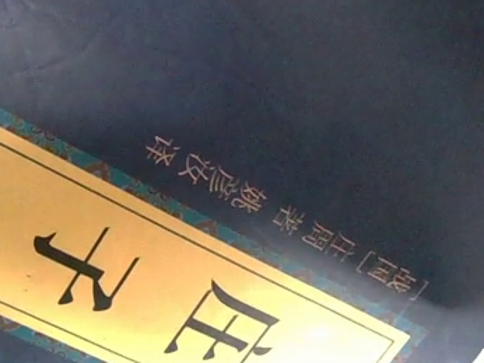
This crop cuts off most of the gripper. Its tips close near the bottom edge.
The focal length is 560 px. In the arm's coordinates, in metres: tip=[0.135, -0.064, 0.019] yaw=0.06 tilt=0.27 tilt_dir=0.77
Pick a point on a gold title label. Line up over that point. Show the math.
Gold title label: at (129, 275)
Spot straight below the gripper: (223, 330)
Gap right in the picture ≈ -0.016 m
Gap up in the picture ≈ 0.012 m
Picture right, in the arm's axes = (cos(yaw), sin(yaw)) = (cos(0.06), sin(0.06)) = (0.998, 0.060)
Picture up, in the arm's axes = (-sin(yaw), cos(yaw)) = (-0.060, 0.998)
Move = gap right * picture right + gap up * picture up = -0.016 * (0.998, 0.060) + 0.012 * (-0.060, 0.998) = (-0.017, 0.011) m
Target = tip + move = (0.135, -0.064) + (-0.017, 0.011) = (0.118, -0.053) m
Distance to move = sqrt((-0.017)^2 + 0.011^2) = 0.02025 m
Lined up before the move (within 0.02 m)? 0.02025 >= 0.02, so no
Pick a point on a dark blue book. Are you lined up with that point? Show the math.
Dark blue book: at (239, 49)
Spot straight below the gripper: (223, 330)
Gap right in the picture ≈ 0.002 m
Gap up in the picture ≈ 0.050 m
Picture right, in the arm's axes = (cos(yaw), sin(yaw)) = (cos(0.06), sin(0.06)) = (0.998, 0.060)
Picture up, in the arm's axes = (-sin(yaw), cos(yaw)) = (-0.060, 0.998)
Move = gap right * picture right + gap up * picture up = 0.002 * (0.998, 0.060) + 0.050 * (-0.060, 0.998) = (-0.001, 0.050) m
Target = tip + move = (0.135, -0.064) + (-0.001, 0.050) = (0.134, -0.014) m
Distance to move = sqrt((-0.001)^2 + 0.050^2) = 0.050 m
Lined up (within 0.02 m)? 0.050 >= 0.02, so no
